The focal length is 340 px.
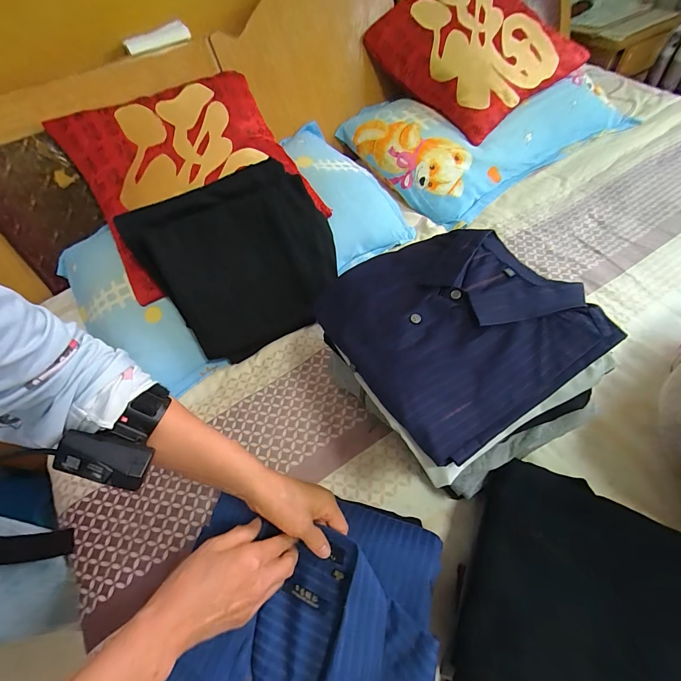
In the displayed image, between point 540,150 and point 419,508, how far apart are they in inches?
38.61

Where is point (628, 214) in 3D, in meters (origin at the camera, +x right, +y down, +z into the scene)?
(0.676, -0.297, 0.810)

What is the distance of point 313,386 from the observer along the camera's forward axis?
61.3 cm

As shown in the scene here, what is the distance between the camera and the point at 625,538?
37.0 cm

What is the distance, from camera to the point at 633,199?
2.737ft

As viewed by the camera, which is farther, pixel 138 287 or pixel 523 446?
pixel 138 287

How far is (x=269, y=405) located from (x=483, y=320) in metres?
0.382

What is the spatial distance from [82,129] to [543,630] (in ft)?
3.440

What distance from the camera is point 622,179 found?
0.874m

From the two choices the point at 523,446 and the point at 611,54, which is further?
the point at 611,54

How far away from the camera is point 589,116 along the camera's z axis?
39.35 inches

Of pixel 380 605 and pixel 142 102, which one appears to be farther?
pixel 142 102

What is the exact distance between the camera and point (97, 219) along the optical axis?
0.761 metres

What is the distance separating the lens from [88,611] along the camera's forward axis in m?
0.455

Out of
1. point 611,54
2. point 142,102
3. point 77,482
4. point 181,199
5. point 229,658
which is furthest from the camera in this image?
point 611,54

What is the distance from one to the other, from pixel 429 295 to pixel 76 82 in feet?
2.789

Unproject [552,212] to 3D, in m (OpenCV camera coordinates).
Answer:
(0.509, -0.307, 0.828)

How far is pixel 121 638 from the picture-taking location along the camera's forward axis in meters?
0.260

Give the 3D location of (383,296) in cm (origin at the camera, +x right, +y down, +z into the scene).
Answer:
(5.5, -5.7, 44.5)

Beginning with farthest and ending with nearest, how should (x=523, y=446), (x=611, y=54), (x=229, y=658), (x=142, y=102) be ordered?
(x=611, y=54) → (x=142, y=102) → (x=523, y=446) → (x=229, y=658)

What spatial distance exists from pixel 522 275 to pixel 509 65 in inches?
31.54

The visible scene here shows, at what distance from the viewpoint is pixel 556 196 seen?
0.866 m

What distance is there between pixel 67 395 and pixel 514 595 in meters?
0.473
